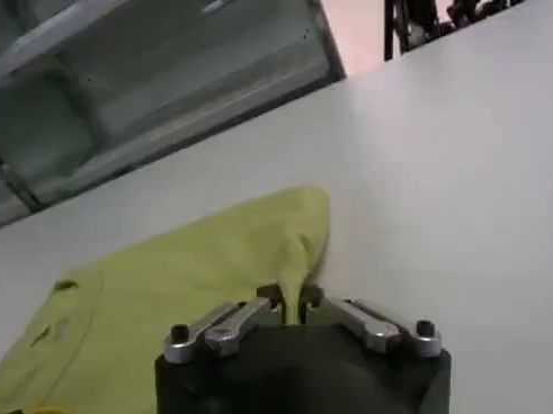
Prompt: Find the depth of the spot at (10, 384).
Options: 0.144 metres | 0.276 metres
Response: 0.276 metres

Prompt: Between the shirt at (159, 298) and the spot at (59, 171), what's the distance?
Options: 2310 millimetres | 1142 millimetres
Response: 1142 millimetres

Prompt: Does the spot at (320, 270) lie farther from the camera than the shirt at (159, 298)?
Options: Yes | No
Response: No

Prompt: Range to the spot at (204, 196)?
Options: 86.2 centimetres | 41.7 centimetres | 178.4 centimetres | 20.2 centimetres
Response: 41.7 centimetres

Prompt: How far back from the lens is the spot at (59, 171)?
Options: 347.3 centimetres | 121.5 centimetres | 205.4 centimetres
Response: 121.5 centimetres

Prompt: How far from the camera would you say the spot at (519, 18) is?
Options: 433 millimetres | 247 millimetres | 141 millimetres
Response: 433 millimetres

